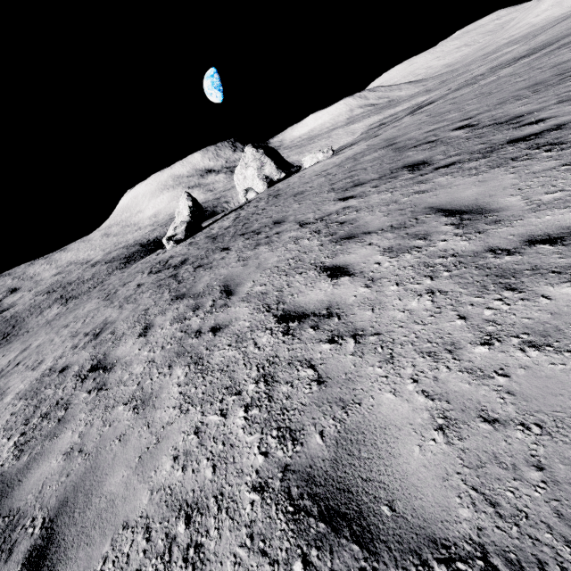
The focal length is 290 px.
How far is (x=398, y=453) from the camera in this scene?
5.88 feet

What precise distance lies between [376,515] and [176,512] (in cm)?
150

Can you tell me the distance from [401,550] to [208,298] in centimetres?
492

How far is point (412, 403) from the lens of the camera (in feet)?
6.63

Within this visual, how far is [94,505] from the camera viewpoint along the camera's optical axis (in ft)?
8.41

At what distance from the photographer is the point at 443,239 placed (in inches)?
143

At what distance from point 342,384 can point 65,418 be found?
4211 millimetres

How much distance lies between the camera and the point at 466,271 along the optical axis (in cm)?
293

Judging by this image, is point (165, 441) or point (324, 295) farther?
point (324, 295)

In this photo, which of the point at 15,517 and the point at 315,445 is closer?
the point at 315,445

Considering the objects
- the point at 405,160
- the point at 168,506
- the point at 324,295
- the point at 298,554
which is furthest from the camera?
the point at 405,160

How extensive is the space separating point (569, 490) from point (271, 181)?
35541 mm

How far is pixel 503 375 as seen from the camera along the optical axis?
74.9 inches

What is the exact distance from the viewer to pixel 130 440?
3.10 m

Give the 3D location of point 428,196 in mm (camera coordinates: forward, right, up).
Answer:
(5082, 2549, 1580)

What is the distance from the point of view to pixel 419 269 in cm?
331

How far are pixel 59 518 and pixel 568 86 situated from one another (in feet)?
41.0

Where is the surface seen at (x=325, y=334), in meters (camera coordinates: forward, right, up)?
(3.11, 0.43, -0.53)

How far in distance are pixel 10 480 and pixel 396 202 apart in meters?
7.08

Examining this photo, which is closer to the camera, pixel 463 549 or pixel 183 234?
pixel 463 549

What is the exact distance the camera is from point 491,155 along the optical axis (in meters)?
5.48

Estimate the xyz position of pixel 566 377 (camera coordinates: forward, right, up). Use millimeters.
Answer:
(1724, 1699, -557)

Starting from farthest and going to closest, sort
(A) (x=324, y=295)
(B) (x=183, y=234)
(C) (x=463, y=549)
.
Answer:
(B) (x=183, y=234)
(A) (x=324, y=295)
(C) (x=463, y=549)
